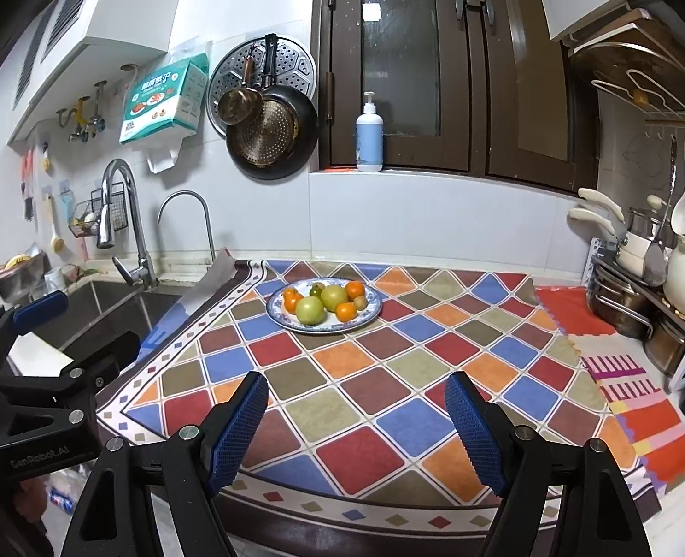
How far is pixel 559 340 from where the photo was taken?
1.303 ft

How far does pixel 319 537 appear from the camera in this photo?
162 mm

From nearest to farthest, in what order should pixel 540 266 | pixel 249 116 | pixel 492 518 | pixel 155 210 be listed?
pixel 492 518 → pixel 249 116 → pixel 540 266 → pixel 155 210

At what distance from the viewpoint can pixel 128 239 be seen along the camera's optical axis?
30.85 inches

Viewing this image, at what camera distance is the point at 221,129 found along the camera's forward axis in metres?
0.59

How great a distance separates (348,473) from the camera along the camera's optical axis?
228 mm

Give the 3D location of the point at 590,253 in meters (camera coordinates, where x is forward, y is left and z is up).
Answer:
(0.507, -0.616, 0.076)

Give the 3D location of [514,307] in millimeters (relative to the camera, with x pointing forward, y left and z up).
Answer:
(525, -366, -57)

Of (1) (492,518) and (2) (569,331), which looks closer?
(1) (492,518)

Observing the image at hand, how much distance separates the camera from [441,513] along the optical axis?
0.18 metres

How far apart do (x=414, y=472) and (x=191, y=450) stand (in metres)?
0.24

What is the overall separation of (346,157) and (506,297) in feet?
1.64

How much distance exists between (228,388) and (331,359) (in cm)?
15.4

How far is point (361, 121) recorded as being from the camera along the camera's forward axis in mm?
552

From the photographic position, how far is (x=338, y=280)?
0.64 m

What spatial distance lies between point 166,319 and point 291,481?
0.45 metres

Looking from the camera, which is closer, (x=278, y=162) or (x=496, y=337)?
(x=496, y=337)
